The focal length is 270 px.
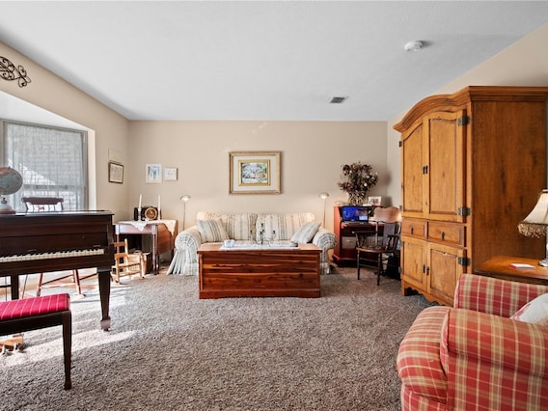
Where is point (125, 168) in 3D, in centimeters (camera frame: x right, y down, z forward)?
(-262, -65, 472)

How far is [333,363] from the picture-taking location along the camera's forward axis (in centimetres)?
188

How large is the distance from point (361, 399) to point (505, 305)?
922 mm

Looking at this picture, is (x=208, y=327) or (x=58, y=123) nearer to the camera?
(x=208, y=327)

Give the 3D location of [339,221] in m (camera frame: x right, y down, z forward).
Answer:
(1.07, 0.26, 4.60)

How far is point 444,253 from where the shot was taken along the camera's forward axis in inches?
102

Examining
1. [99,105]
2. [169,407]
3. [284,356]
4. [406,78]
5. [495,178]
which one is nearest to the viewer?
[169,407]

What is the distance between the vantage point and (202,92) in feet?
11.8

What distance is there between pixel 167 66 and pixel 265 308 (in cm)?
273

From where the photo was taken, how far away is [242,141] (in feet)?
16.3

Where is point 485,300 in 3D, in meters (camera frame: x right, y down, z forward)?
(1.15, 0.52, 1.54)

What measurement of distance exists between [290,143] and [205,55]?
8.48ft

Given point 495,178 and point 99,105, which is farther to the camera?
point 99,105

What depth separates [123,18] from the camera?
209 cm

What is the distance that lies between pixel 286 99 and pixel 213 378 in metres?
3.47

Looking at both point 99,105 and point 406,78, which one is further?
point 99,105

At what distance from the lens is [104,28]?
2.19 metres

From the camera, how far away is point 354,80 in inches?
132

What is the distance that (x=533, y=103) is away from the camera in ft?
7.58

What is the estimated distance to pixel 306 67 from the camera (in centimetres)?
296

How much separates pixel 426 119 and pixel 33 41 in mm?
3724

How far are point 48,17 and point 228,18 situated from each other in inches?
54.8

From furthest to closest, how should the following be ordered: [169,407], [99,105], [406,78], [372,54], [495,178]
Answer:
[99,105] → [406,78] → [372,54] → [495,178] → [169,407]
